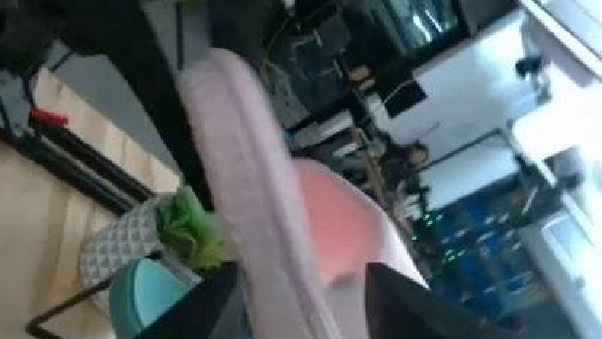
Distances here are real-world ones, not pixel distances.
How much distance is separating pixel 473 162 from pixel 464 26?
138.6 cm

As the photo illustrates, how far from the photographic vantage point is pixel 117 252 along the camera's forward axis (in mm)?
535

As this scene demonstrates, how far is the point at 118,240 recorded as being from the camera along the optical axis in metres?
0.541

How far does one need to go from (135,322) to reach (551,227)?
5.337 meters

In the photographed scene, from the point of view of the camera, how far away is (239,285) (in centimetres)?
9.1

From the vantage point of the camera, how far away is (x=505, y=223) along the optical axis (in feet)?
16.372

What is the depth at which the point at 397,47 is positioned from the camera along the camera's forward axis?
5075 mm

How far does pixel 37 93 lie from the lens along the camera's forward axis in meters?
0.639

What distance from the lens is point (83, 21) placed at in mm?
126

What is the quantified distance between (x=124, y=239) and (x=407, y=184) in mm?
3843

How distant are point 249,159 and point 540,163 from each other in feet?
17.723

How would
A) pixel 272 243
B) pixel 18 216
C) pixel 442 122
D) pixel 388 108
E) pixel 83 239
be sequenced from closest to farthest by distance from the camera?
pixel 272 243 < pixel 18 216 < pixel 83 239 < pixel 388 108 < pixel 442 122

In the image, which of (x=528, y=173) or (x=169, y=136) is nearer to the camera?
(x=169, y=136)

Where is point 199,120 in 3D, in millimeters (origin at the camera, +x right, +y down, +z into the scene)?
(-26, -13, 122)

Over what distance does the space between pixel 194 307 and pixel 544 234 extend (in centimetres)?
551.0

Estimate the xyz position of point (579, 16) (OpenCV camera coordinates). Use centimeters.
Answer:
(239.7, -131.1, 432.7)

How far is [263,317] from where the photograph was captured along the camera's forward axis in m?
0.116

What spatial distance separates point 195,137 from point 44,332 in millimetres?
455

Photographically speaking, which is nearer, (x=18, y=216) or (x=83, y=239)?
(x=18, y=216)

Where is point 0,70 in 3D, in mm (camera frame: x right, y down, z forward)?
(-342, -113, 522)

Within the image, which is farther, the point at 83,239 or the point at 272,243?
the point at 83,239

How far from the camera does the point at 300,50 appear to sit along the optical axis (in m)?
5.150

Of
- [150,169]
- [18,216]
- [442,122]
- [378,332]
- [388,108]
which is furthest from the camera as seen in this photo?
[442,122]
